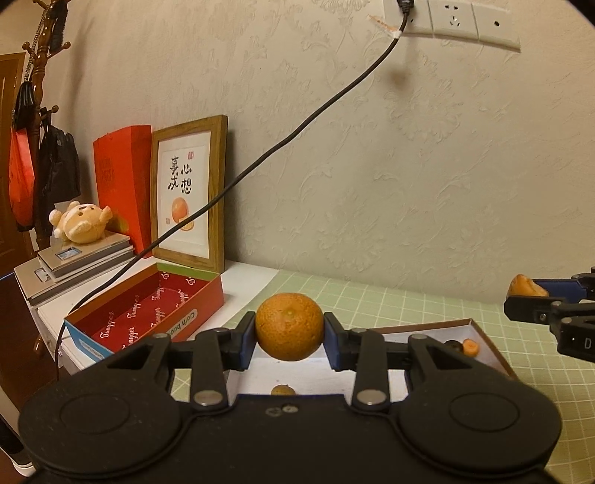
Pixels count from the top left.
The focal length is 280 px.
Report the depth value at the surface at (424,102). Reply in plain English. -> In this image, the depth of the surface at (424,102) is roughly 39.2 cm.
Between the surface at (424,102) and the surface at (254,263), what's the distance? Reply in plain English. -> Going straight from the surface at (424,102) to the surface at (254,263) covers 51.3 cm.
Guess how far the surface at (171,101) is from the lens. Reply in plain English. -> The image puts the surface at (171,101) at a depth of 61.4 cm.
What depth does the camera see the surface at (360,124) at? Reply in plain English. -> The surface at (360,124) is at a depth of 45.6 cm.
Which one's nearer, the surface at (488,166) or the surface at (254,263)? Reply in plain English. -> Between the surface at (488,166) and the surface at (254,263), the one that comes first in depth is the surface at (488,166).
